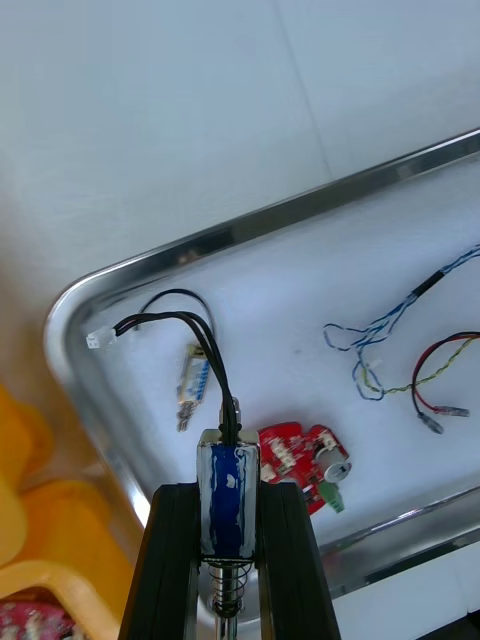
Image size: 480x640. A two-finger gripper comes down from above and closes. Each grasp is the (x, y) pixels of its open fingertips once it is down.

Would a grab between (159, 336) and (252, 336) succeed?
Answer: Yes

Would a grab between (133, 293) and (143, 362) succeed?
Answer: No

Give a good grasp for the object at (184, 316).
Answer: [[109, 340], [260, 323]]

